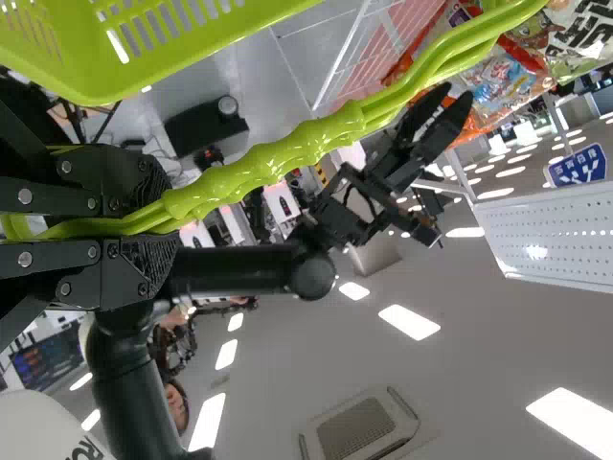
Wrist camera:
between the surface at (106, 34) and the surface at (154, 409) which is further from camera surface at (154, 409)
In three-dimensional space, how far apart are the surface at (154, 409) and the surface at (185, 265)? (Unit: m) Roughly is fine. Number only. 0.19
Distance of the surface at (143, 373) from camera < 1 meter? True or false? true
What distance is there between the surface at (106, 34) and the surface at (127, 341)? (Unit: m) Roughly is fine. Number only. 0.36
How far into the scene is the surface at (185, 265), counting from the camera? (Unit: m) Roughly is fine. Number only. 0.53
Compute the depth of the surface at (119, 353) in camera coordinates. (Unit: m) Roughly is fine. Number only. 0.47
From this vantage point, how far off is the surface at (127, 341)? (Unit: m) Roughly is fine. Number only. 0.48
